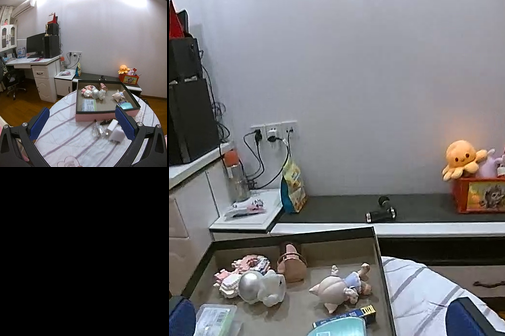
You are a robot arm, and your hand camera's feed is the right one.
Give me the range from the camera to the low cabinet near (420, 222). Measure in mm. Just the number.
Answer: 1157
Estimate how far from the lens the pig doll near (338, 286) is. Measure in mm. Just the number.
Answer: 368
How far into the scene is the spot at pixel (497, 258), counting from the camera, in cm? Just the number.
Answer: 104.5
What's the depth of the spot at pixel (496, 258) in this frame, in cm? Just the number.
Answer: 105.1
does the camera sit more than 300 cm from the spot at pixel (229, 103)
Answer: no
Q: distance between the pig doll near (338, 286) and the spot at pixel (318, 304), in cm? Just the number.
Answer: 4.9
